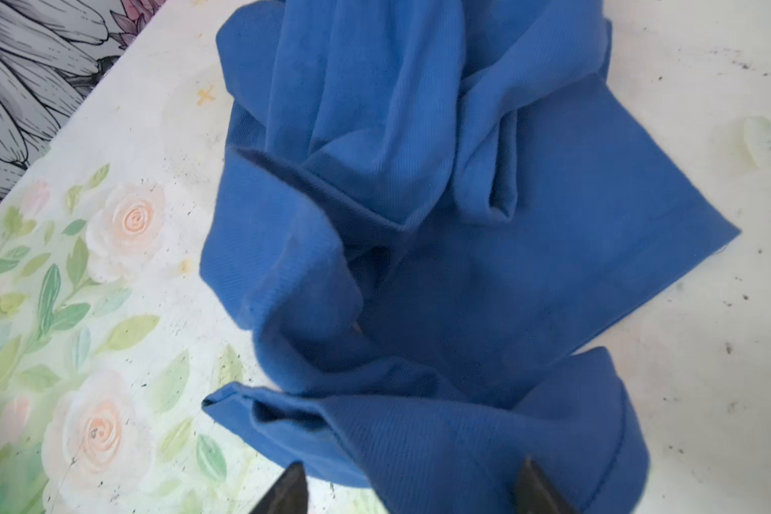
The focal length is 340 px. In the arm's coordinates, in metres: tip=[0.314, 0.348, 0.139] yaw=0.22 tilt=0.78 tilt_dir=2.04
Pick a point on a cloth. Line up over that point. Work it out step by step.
Cloth: pixel (441, 75)
Going straight down, the gripper lands at: (407, 477)
Error right in the image ≈ 0.011 m
Error up in the image ≈ 0.152 m
Image right, in the arm's axes = (cos(yaw), sin(yaw)) = (cos(0.22), sin(0.22)) = (0.976, 0.218)
Image up, in the arm's axes = (-sin(yaw), cos(yaw)) = (-0.218, 0.976)
Move = error right × image right + error up × image up = 0.011 × (0.976, 0.218) + 0.152 × (-0.218, 0.976) = (-0.022, 0.151) m
Target = tip + move = (0.314, 0.348) + (-0.022, 0.151) = (0.292, 0.499) m
Length of the move = √((-0.022)² + 0.151²) = 0.153 m
Lined up already (within 0.02 m)? 0.153 ≥ 0.02, so no
